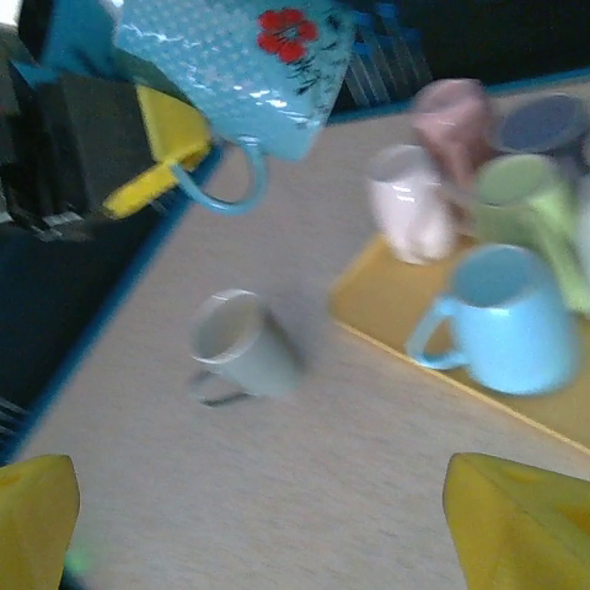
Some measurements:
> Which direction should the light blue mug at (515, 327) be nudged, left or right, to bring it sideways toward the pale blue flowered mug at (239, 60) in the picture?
left
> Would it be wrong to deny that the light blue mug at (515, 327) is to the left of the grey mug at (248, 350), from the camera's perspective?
no
